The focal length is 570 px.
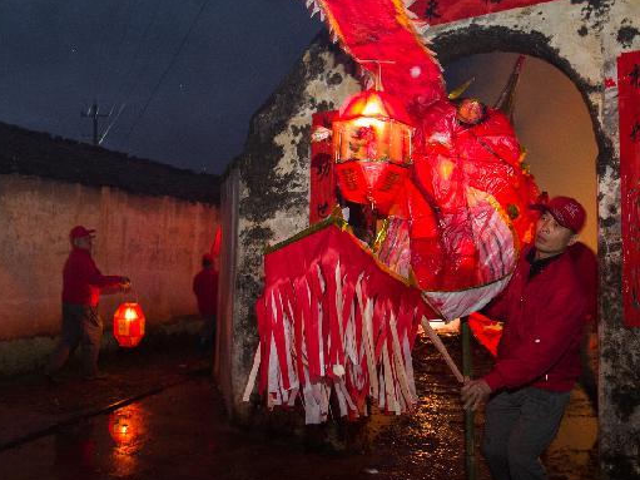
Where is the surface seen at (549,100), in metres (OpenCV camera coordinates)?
(5.47, -3.35, 14.33)

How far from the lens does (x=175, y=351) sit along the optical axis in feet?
39.7

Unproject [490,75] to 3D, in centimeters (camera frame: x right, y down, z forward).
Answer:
(451, -440, 1580)

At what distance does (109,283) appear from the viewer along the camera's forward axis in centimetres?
850

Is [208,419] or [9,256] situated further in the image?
[9,256]

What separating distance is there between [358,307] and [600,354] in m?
2.10

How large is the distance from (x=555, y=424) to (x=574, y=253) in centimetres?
128

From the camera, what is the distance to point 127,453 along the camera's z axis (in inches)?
221

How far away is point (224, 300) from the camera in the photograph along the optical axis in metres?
7.40

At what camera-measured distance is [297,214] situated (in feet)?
19.2

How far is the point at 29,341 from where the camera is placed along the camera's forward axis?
958 centimetres

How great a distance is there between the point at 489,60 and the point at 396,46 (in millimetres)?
11796

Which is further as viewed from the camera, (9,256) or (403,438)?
(9,256)

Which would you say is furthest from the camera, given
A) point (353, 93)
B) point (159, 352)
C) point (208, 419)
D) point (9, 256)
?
point (159, 352)

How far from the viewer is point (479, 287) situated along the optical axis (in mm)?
3848

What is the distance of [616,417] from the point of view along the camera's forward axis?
4371mm

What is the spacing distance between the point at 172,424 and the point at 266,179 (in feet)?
10.1

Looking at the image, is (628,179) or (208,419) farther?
(208,419)

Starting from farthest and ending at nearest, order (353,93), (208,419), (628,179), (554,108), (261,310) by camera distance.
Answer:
(554,108) → (208,419) → (353,93) → (628,179) → (261,310)

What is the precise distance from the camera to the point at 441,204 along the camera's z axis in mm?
4838

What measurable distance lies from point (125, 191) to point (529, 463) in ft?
33.1

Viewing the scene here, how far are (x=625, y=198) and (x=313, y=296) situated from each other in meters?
2.50

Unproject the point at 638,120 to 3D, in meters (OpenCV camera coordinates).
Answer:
(2.31, -0.87, 4.42)
